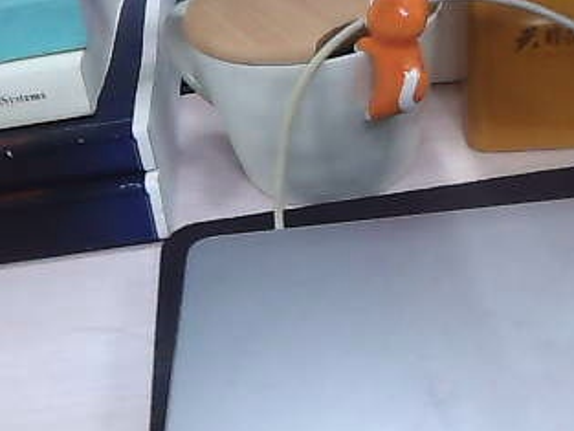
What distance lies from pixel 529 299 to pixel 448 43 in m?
0.179

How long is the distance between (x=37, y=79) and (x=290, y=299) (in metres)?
0.153

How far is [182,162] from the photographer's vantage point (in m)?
0.403

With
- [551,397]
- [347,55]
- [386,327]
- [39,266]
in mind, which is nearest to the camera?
[551,397]

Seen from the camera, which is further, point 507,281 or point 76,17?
point 76,17

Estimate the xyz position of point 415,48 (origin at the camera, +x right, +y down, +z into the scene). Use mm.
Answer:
(45, -59, 301)

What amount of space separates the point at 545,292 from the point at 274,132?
0.410ft

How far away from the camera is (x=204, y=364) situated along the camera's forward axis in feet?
0.829

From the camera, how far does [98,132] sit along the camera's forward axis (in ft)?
1.116

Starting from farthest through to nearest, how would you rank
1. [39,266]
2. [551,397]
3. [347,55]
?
[39,266] → [347,55] → [551,397]

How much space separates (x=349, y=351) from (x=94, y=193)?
0.144m

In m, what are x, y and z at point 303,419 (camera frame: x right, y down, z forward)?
(0.005, 0.056, 0.232)

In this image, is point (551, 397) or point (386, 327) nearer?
point (551, 397)

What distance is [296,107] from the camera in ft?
1.038

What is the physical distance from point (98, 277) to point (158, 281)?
27 mm

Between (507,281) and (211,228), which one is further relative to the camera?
(211,228)

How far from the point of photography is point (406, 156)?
0.359 meters

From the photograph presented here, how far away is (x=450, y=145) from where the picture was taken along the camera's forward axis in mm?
383

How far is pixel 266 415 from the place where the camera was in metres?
0.234

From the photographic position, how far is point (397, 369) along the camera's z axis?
0.794 ft

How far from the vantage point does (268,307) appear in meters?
0.270

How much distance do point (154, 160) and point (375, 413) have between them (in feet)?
0.531

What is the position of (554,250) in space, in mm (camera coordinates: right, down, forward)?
(85, 11, 275)
